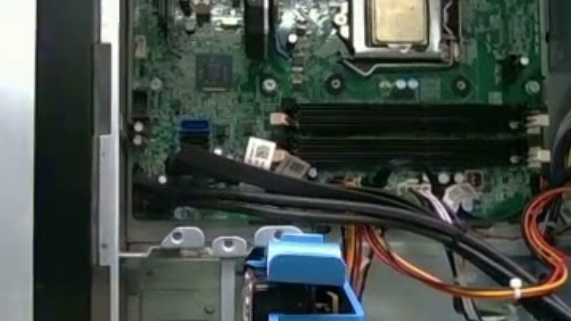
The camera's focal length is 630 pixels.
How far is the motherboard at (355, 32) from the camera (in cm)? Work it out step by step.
Real size ≈ 24.3 cm
Edge pixels: (132, 32), (541, 32)
Size in pixels = 541 - 132 = 409 px
Distance from the camera = focal length × real size / size in pixels = 630 × 24.3 / 409 = 37.4 cm
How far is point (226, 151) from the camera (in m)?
0.363
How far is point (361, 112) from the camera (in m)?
0.363
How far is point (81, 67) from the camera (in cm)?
20.8
